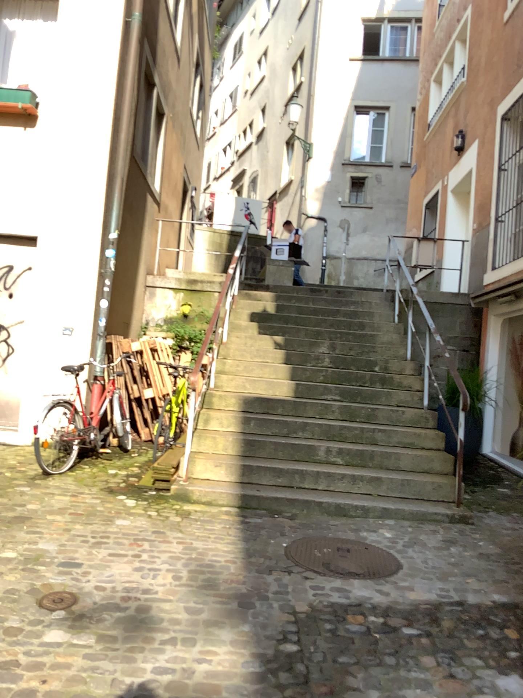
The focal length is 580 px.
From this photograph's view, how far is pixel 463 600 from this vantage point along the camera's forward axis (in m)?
3.04

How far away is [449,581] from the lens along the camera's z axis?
10.8 ft

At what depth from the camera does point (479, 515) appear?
4.73 meters

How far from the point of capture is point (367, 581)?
3.24 m

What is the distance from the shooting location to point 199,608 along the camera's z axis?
9.06 ft

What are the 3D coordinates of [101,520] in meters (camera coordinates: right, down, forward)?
(-1.08, 1.16, 3.85)

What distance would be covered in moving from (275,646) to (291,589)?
599 mm

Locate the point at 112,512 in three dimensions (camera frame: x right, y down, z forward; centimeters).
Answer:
(-105, 115, 403)

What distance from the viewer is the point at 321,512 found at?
4.47 metres

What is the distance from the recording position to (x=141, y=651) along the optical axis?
2.35 metres

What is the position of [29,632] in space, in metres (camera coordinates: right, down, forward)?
(-0.98, 1.21, 2.44)

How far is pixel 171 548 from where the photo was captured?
349cm

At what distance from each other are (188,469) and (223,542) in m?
1.21

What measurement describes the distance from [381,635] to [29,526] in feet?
7.42

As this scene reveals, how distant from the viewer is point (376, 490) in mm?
4805
